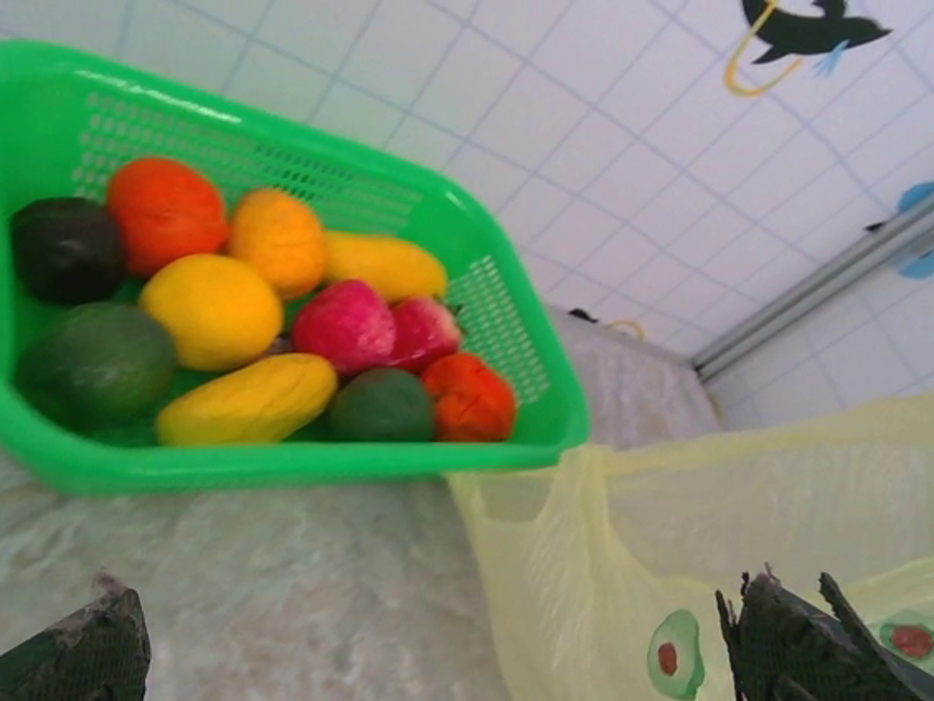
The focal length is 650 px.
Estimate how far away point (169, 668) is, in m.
0.307
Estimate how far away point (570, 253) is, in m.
0.702
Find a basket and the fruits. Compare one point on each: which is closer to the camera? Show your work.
Basket: pixel (5, 386), depth: about 24.0 cm
Fruits: pixel (251, 332), depth: about 38.3 cm
Depths: 24.0 < 38.3
Closer to the camera: basket
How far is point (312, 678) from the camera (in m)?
0.345
